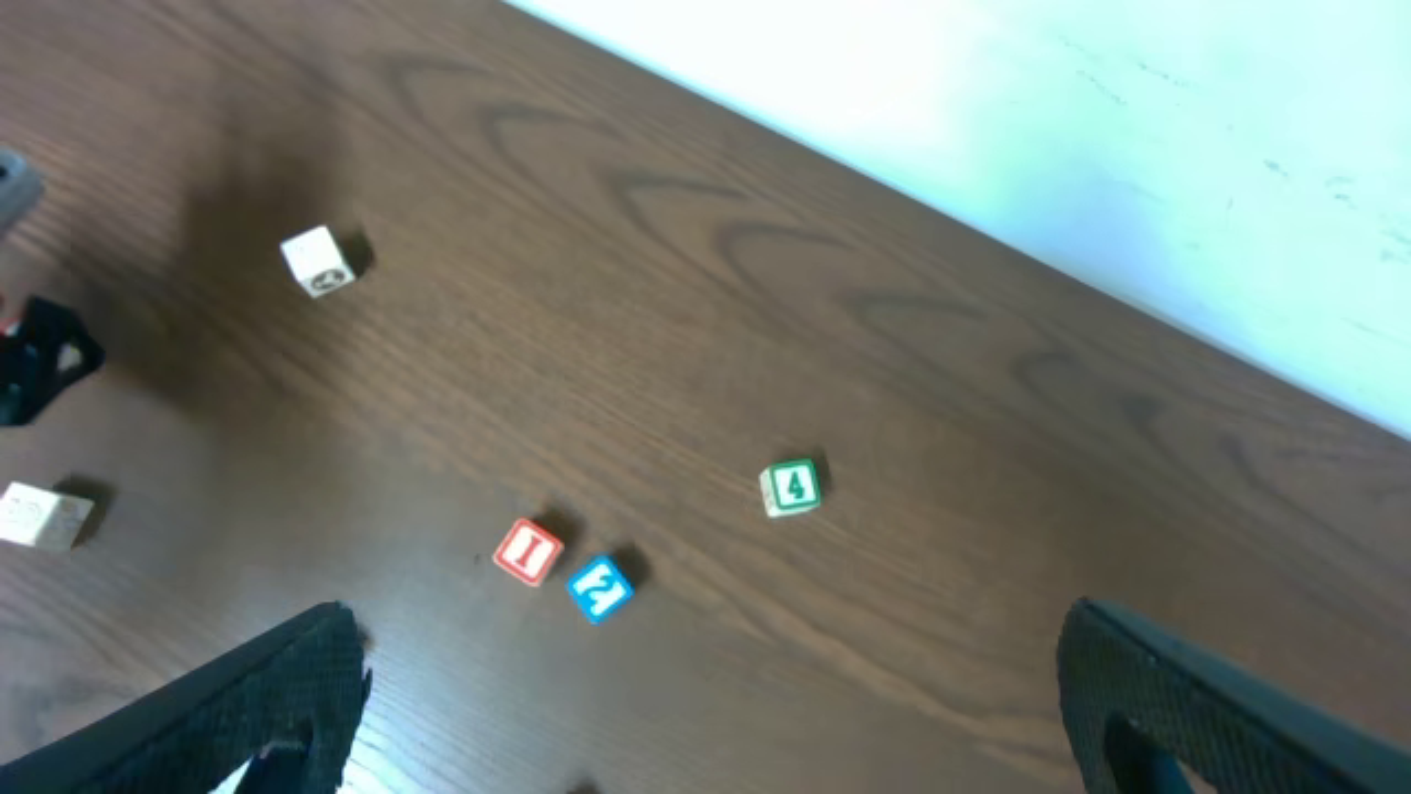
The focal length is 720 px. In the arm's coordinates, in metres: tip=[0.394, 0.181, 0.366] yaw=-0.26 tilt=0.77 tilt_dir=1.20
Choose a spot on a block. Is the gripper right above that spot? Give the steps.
Block: at (525, 552)
Going straight down, the gripper lands at: (638, 644)
Error right in the image ~ -0.069 m
Error up in the image ~ 0.051 m
Image right, in the arm's axes = (cos(yaw), sin(yaw)) = (cos(-0.26), sin(-0.26)) = (0.966, -0.257)
Image up, in the arm's axes = (-sin(yaw), cos(yaw)) = (0.257, 0.966)
Move = error right * image right + error up * image up = -0.069 * (0.966, -0.257) + 0.051 * (0.257, 0.966) = (-0.054, 0.067) m
New position = tip + move = (0.394, 0.181) + (-0.054, 0.067) = (0.340, 0.248) m
Distance to move = sqrt((-0.054)**2 + 0.067**2) = 0.086 m
Lined up (within 0.02 m)? 0.086 >= 0.02, so no
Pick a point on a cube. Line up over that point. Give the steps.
Cube: at (790, 488)
Going straight down, the gripper lands at: (638, 644)
Error right in the image ~ 0.092 m
Error up in the image ~ 0.095 m
Image right, in the arm's axes = (cos(yaw), sin(yaw)) = (cos(-0.26), sin(-0.26)) = (0.966, -0.257)
Image up, in the arm's axes = (-sin(yaw), cos(yaw)) = (0.257, 0.966)
Move = error right * image right + error up * image up = 0.092 * (0.966, -0.257) + 0.095 * (0.257, 0.966) = (0.113, 0.068) m
New position = tip + move = (0.394, 0.181) + (0.113, 0.068) = (0.507, 0.249) m
Distance to move = sqrt(0.113**2 + 0.068**2) = 0.132 m
Lined up before the move (within 0.02 m)? 0.132 >= 0.02, so no
